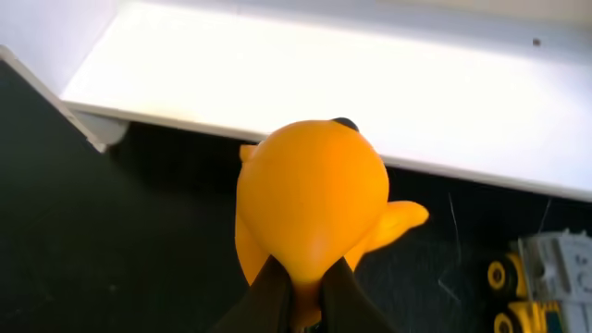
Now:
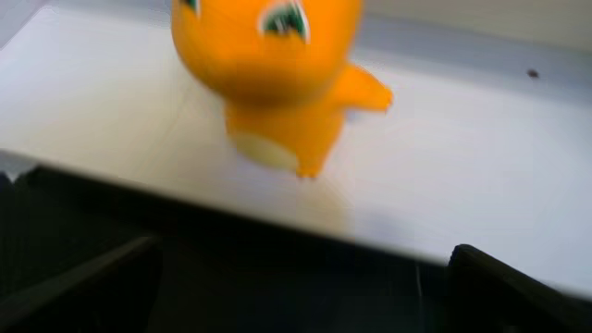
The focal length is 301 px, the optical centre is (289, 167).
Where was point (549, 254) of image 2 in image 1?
[564, 171]
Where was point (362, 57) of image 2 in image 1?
[400, 36]
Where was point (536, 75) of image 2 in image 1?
[540, 43]
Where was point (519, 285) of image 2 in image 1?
on the gripper
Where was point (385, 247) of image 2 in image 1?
[439, 172]
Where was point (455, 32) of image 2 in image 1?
[473, 14]
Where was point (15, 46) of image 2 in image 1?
[115, 37]
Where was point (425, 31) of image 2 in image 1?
[449, 14]
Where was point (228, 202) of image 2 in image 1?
hidden
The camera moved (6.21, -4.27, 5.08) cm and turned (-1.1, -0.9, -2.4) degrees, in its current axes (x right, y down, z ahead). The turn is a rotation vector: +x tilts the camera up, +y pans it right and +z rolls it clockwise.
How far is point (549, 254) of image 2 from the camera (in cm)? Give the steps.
Same point in image 1: (564, 171)
Lens distortion: small
Without the rotation = (564, 171) rotated by (1.1, 0.9, 2.4) degrees = (572, 177)
Shift in y = 177 - 254 = -77 px
Pixels from centre = 177 - 167 = 10 px
Depth = (focal length × move down - pixels from centre × move ahead) / shift = (301 × (-4.27) - 10 × 5.08) / (-77) = (-1285.27 - 50.8) / (-77) = -1336.07 / (-77) = 17.4 cm
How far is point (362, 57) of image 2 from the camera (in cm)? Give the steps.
Same point in image 1: (400, 36)
Lens distortion: small
Without the rotation = (400, 36) rotated by (1.1, 0.9, 2.4) degrees = (412, 33)
Shift in x = 412 - 362 = 50 px
Pixels from centre = 412 - 289 = 123 px
Depth = (focal length × move right - pixels from centre × move ahead) / shift = (301 × 6.21 - 123 × 5.08) / 50 = (1869.21 - 624.84) / 50 = 1244.37 / 50 = 24.9 cm
